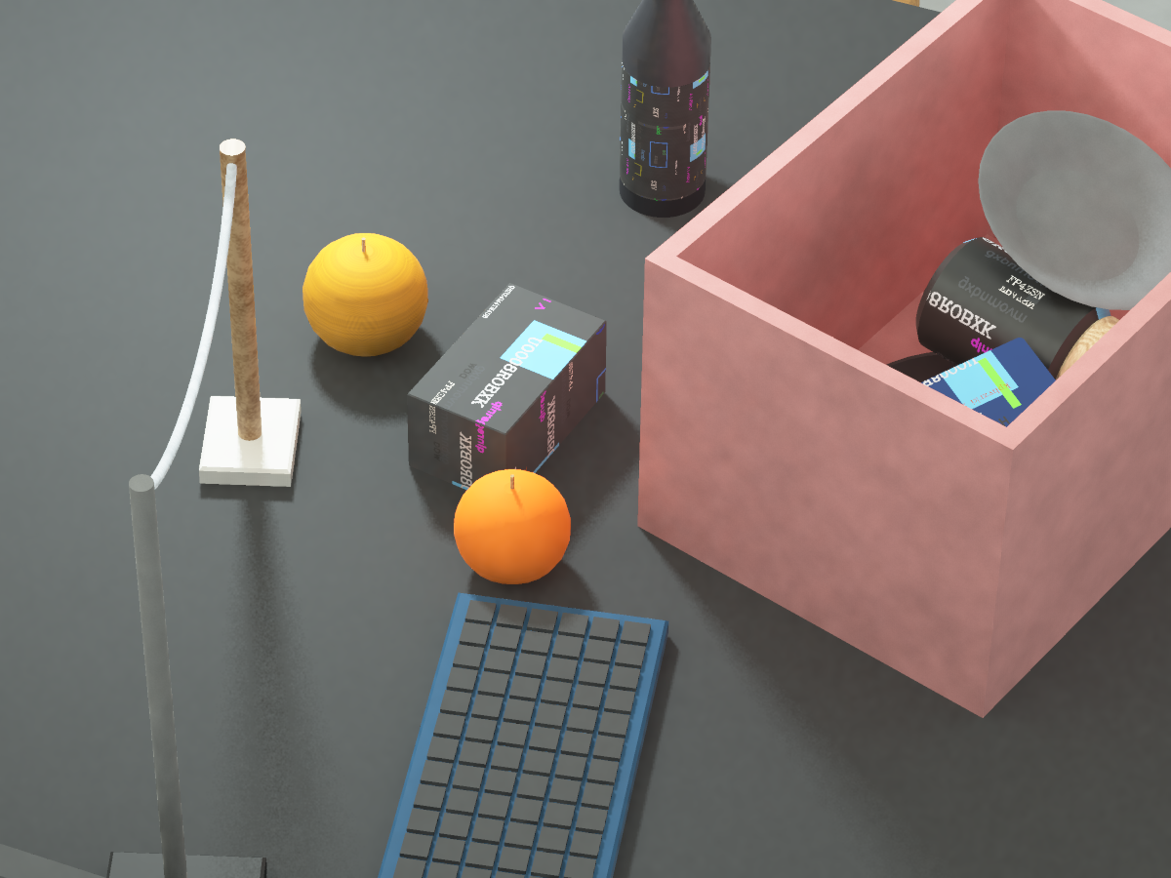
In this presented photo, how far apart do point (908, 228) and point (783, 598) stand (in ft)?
0.958

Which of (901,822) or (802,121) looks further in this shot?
(802,121)

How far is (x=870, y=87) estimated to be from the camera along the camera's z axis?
8.306 feet

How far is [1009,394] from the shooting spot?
2432 mm

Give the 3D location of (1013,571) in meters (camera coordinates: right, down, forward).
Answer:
(0.248, 0.077, 2.380)

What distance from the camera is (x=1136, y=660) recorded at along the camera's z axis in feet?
8.143

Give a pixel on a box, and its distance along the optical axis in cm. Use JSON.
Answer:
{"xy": [506, 389], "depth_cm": 256.0}

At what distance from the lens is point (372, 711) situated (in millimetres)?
2445

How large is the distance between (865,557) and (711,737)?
14.0cm

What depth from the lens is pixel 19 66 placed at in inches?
113.85

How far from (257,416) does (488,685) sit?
0.262m

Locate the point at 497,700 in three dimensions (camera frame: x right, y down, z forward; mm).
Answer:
(-52, 155, 2429)

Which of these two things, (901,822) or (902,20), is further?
(902,20)

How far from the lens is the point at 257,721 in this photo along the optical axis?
2438 millimetres

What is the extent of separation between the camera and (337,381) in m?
2.656

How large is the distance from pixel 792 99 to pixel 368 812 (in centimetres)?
71.9

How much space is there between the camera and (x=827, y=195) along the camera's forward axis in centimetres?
254.1
